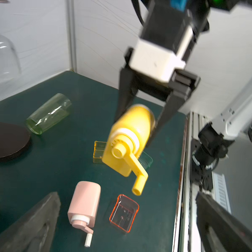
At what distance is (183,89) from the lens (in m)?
0.165

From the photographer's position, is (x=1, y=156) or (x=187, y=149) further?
(x=187, y=149)

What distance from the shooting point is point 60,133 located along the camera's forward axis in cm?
49.8

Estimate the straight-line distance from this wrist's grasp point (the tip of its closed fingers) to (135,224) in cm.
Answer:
30.6

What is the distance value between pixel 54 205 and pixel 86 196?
23.6cm

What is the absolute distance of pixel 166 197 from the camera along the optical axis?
1.331 ft

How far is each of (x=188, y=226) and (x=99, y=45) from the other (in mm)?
799

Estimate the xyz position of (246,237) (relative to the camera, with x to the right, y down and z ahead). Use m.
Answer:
(0.047, 0.040, 0.055)

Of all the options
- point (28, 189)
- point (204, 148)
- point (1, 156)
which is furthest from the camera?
point (204, 148)

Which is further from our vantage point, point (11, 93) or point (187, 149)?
point (11, 93)

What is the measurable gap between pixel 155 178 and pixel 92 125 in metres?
0.295

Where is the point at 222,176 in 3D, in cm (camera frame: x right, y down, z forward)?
(33.2, 16.1, 48.5)

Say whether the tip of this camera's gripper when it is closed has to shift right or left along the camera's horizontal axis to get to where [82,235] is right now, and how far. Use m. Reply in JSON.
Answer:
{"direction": "left", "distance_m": 0.096}

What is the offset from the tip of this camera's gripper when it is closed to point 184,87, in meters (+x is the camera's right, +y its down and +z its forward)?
(0.067, -0.090, 0.068)

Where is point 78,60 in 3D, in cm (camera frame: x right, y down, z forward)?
(-28.3, -36.6, 83.8)

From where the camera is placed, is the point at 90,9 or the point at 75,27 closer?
the point at 90,9

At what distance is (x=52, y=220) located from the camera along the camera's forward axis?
3.48 inches

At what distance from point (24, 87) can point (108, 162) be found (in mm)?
658

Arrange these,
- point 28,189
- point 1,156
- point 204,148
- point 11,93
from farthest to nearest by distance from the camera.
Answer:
point 11,93
point 204,148
point 1,156
point 28,189

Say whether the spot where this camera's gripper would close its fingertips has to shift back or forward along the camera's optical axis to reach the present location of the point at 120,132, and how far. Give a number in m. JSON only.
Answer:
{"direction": "forward", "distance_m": 0.065}

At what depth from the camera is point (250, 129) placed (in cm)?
65.5

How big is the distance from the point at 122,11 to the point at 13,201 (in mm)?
743

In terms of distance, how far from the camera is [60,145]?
467 millimetres

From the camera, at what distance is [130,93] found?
0.652ft

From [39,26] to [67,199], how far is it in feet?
2.151

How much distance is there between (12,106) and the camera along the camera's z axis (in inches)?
21.79

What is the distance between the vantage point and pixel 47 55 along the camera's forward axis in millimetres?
686
